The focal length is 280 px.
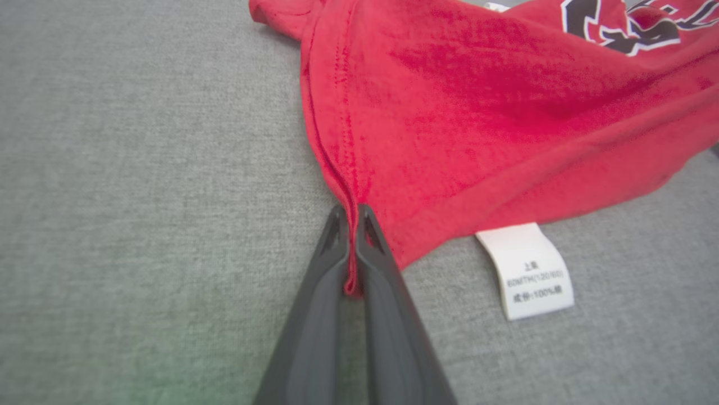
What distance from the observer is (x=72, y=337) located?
69 millimetres

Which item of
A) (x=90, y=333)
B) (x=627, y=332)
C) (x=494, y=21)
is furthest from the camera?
(x=494, y=21)

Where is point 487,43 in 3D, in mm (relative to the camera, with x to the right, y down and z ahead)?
(61, -72, 127)

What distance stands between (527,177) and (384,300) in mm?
86

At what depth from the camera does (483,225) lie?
10.5 centimetres

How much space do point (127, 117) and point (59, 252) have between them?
55 mm

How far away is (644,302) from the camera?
100 mm

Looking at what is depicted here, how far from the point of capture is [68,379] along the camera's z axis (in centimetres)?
6.4

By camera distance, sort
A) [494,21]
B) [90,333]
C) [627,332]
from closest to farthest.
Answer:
[90,333], [627,332], [494,21]

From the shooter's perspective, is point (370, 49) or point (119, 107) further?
point (370, 49)

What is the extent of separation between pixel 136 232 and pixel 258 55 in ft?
0.326

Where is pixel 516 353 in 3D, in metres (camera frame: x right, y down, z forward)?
(0.050, 0.050, 0.085)

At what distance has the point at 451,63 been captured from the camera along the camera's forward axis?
0.131 meters

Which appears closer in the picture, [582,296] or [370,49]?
[582,296]

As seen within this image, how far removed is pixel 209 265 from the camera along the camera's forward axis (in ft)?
0.272

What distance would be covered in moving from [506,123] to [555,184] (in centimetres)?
3.6

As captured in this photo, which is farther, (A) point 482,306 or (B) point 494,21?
(B) point 494,21

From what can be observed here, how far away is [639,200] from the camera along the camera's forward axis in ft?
0.418

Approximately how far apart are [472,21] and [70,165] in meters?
0.176

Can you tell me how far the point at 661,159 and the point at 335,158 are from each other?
166mm

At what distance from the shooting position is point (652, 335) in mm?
95

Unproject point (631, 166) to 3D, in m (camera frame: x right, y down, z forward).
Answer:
(0.133, -0.014, 0.127)

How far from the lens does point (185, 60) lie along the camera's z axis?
12.8cm
